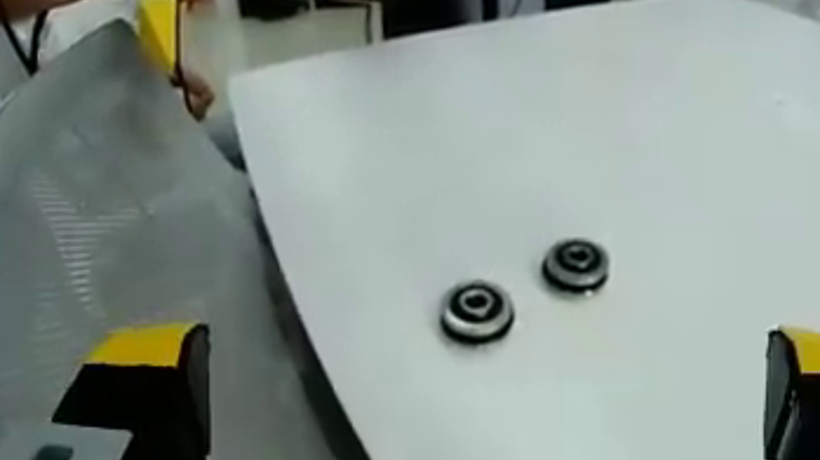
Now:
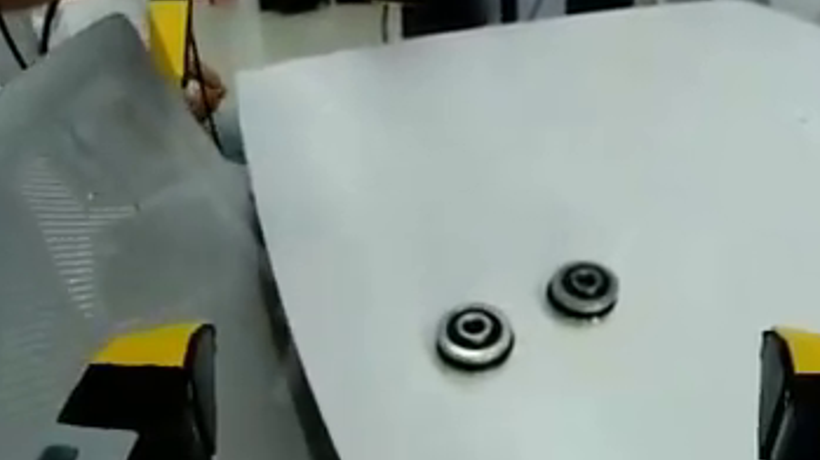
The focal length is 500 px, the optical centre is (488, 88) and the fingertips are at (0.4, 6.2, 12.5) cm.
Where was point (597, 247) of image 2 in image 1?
[587, 227]
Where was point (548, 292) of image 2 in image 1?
[543, 267]
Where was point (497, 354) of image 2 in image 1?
[499, 327]
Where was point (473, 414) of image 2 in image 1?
[477, 388]
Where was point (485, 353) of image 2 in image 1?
[486, 326]
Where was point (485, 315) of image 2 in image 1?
[486, 291]
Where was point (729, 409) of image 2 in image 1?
[729, 385]
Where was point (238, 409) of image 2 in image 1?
[240, 406]
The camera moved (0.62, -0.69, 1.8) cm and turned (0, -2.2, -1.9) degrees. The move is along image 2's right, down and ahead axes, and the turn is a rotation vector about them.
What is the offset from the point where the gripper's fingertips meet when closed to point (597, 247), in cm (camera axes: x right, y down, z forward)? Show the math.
Same point in image 1: (587, 227)
Lens distortion: too large to triangulate
Estimated depth ≈ 34.1 cm
Right of the camera ≈ 7.9 cm
Down from the camera ≈ 11.5 cm
From the fingertips = (right, down, depth) - fingertips = (7.9, 11.5, 34.1) - (0.4, 6.2, 12.5) = (7.5, 5.3, 21.6) cm
Would closing now pinch that exact spot? no
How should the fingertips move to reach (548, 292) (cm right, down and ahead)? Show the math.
Same point in image 1: (543, 267)
Lens distortion: too large to triangulate
Estimated depth ≈ 28.7 cm
Right of the camera ≈ 3.7 cm
Down from the camera ≈ 12.5 cm
From the fingertips = (right, down, depth) - fingertips = (3.7, 12.5, 28.7) - (0.4, 6.2, 12.5) = (3.3, 6.3, 16.2) cm
Would closing now pinch that exact spot? no
